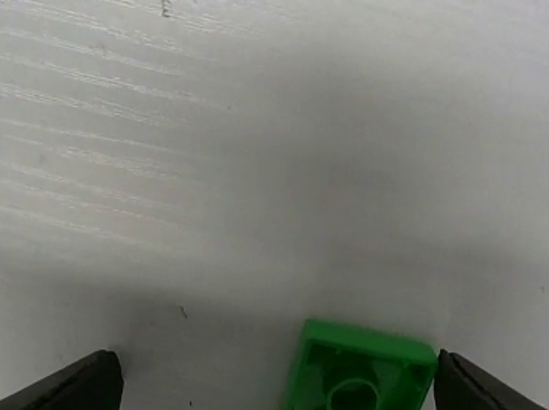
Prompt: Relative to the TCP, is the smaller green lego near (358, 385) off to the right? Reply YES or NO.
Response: YES

